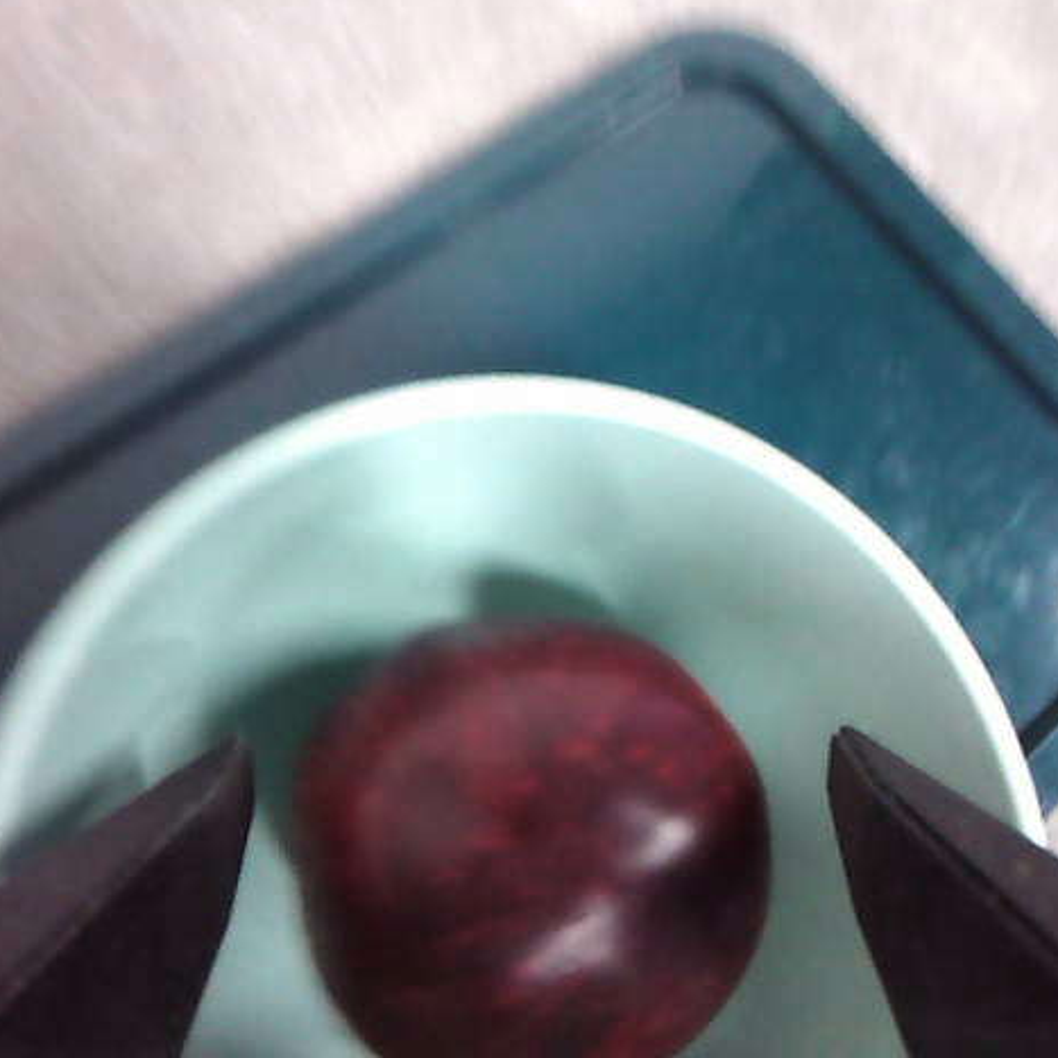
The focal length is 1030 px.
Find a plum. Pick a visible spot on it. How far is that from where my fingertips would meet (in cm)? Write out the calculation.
Where the fingertips would meet: pixel (553, 762), depth ≈ 12.3 cm
Plum: pixel (535, 843), depth ≈ 11.3 cm
Ahead = object depth - fingertip depth = 11.3 - 12.3 = -1.0 cm
Right of the fingertips ≈ -0.2 cm
Down from the fingertips ≈ 0.6 cm
Distance = √(ahead² + right² + down²) = √((-1.0)² + (-0.2)² + 0.6²) = 1.2 cm
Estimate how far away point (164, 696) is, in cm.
13.8
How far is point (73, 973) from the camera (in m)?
0.084
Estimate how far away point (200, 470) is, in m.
0.177
